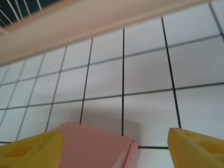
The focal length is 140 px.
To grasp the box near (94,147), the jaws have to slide left.
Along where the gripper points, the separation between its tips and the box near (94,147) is 3.0 inches.
